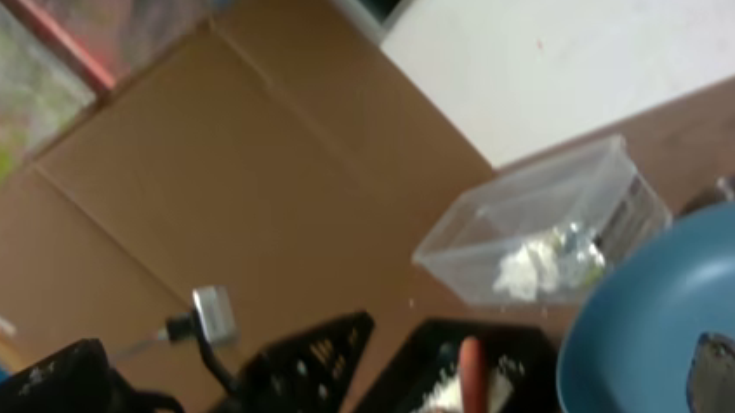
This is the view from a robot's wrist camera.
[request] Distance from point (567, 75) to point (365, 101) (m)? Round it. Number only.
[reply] 0.43
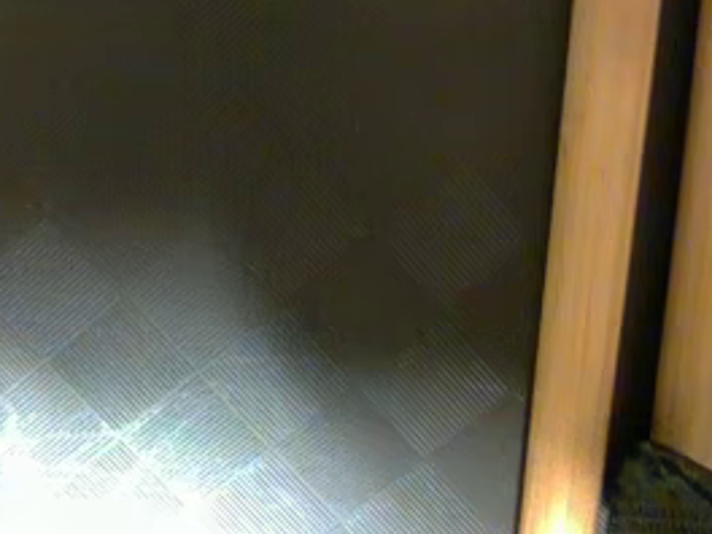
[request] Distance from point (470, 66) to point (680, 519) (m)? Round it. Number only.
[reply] 0.05
